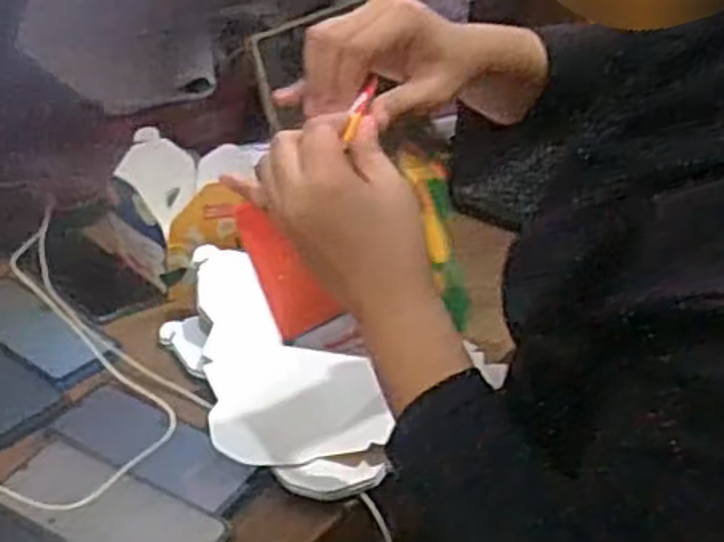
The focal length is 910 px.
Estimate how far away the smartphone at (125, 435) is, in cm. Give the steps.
Edges: (71, 407), (243, 496)
Physical size parallel to the image plane ≈ 15.3 cm
Size in the image = √((243 − 71)² + (496 − 407)²) = 194 px
Depth = focal length × physical size ÷ size in the image = 910 × 15.3 ÷ 194 = 71.8 cm
